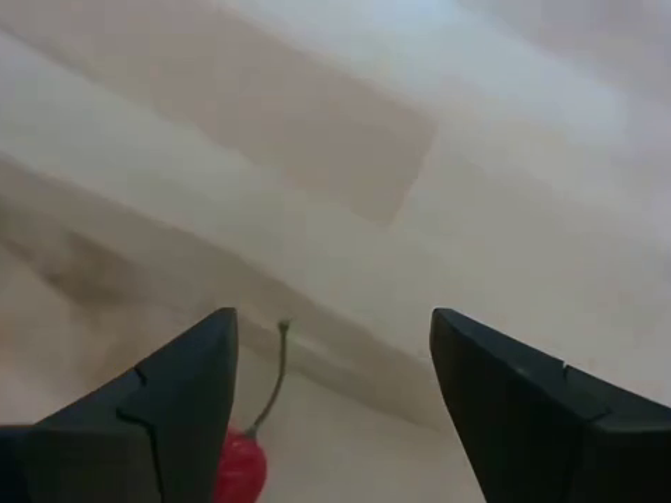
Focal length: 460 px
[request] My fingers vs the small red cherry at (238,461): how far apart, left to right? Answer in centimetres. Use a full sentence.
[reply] Seen from the wrist camera, the small red cherry at (238,461) is offset from the fingertips by 3 centimeters left.
